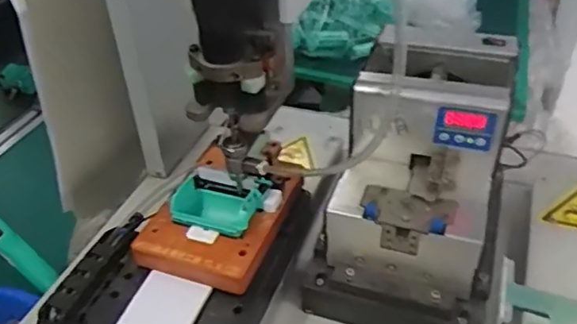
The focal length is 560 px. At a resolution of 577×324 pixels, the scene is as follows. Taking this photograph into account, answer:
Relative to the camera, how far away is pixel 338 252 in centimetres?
48.1

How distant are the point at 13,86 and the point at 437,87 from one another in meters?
0.876

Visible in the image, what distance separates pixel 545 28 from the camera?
1.322 meters

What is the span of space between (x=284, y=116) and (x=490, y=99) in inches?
13.00

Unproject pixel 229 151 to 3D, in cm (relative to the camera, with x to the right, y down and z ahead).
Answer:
(-4.7, -0.9, 44.9)

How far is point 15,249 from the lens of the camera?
0.647 meters

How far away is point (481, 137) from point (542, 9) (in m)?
1.102

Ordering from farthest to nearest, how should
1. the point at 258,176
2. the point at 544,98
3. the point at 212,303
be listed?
1. the point at 544,98
2. the point at 258,176
3. the point at 212,303

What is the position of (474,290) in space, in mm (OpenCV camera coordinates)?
(149, 103, 457)

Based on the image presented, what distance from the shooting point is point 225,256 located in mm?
440

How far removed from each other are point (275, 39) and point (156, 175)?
0.304m

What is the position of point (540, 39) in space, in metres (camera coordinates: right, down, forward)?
(0.571, -0.278, 1.297)

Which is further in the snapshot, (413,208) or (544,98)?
(544,98)

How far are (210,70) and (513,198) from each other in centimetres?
38.4

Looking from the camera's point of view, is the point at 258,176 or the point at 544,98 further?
the point at 544,98

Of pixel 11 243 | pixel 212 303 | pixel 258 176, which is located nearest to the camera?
pixel 212 303

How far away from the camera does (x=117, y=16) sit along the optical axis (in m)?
0.568

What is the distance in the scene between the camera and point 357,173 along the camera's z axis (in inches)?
19.18

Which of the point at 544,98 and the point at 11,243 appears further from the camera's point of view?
the point at 544,98

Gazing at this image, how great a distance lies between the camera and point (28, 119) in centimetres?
100.4

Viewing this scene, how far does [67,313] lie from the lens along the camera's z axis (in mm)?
447

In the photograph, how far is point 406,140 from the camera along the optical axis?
1.580 ft
